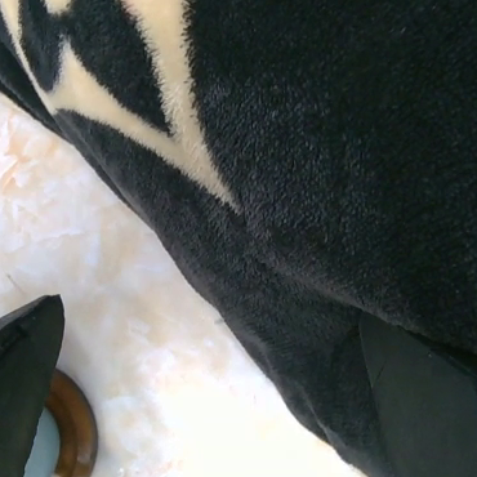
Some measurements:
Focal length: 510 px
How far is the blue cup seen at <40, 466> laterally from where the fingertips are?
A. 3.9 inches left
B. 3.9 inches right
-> A
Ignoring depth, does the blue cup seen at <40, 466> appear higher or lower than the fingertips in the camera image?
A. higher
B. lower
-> B
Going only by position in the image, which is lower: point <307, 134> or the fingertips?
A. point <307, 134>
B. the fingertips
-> B
